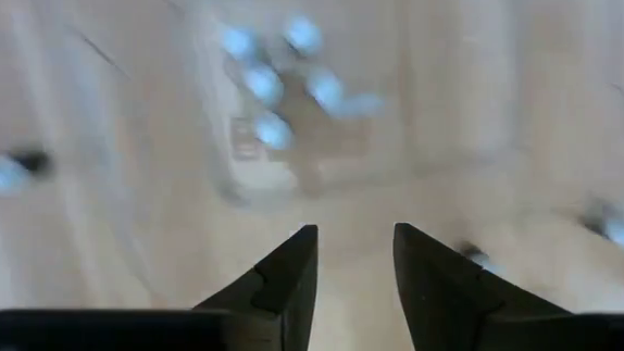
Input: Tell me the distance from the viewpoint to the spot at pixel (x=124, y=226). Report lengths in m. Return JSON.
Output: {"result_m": 0.26}
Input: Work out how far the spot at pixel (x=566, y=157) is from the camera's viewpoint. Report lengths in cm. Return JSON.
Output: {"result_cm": 26}
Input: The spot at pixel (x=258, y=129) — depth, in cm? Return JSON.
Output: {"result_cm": 25}
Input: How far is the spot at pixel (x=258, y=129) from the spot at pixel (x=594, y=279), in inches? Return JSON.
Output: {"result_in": 12}
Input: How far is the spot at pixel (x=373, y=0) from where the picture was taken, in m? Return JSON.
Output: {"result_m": 0.23}
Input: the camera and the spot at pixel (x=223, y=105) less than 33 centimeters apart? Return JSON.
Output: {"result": true}
